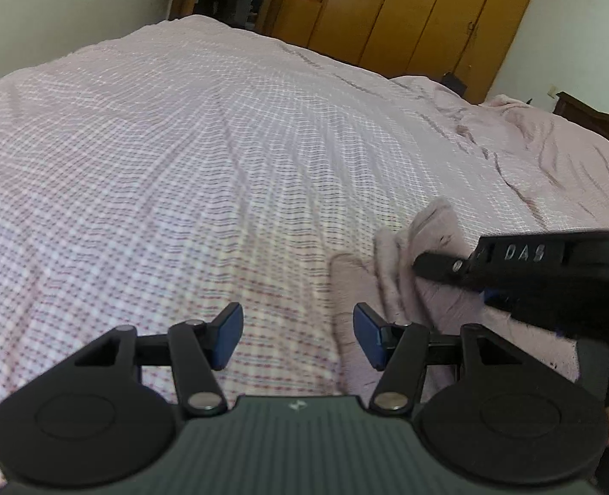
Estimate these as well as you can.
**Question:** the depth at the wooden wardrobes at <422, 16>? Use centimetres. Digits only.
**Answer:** 204.6

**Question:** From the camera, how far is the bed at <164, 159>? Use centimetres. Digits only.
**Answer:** 28.0

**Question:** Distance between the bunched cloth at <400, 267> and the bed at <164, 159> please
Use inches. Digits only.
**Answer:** 9.5

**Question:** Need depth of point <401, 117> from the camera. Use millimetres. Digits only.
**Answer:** 777

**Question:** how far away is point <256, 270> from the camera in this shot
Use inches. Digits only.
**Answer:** 8.8

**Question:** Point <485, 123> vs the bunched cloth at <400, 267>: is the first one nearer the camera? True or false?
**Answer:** False

